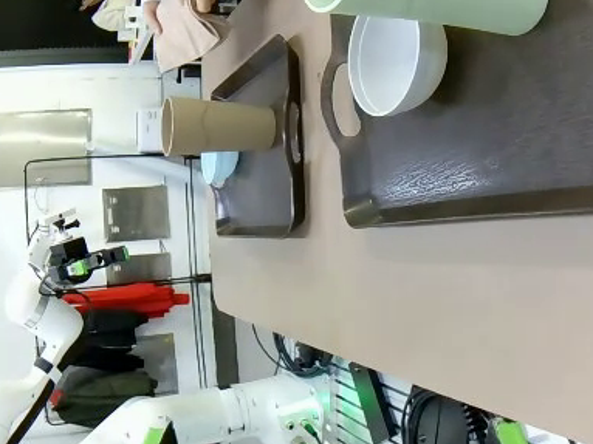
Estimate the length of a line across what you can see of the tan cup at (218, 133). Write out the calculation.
Physical size: about 6.9 cm
Opposite edges: (218, 102), (218, 150)
Size in the image = 150 - 102 = 48 px
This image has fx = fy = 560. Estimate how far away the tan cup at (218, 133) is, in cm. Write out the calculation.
Depth = focal length * physical size / size in the image = 560 * 6.9 / 48 = 80.5 cm
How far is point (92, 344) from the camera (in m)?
4.063
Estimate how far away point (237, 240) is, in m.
1.039
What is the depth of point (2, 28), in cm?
363.3
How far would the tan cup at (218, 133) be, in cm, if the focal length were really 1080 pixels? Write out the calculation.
Depth = focal length * physical size / size in the image = 1080 * 6.9 / 48 = 155.2 cm
